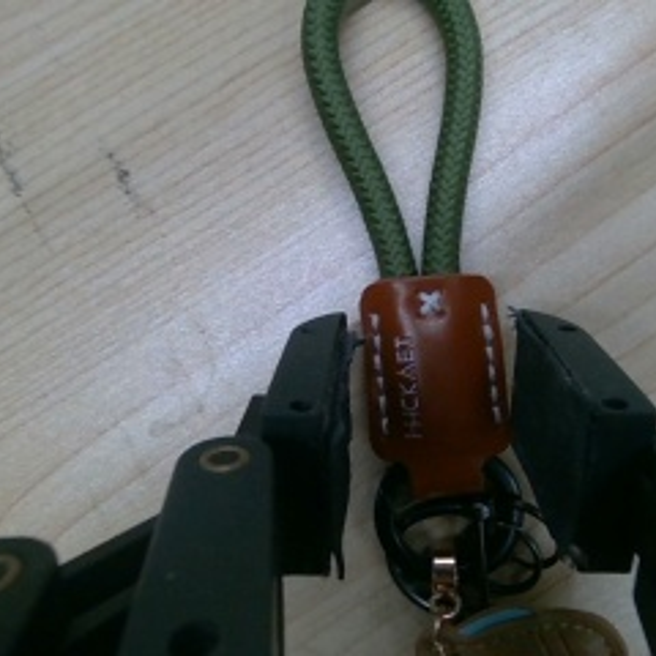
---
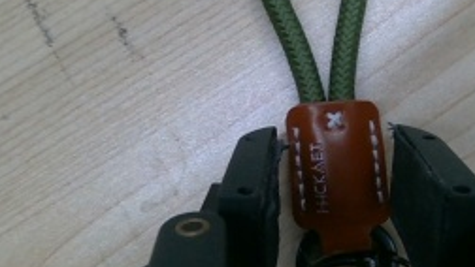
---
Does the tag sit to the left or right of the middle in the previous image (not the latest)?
right
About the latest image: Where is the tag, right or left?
right
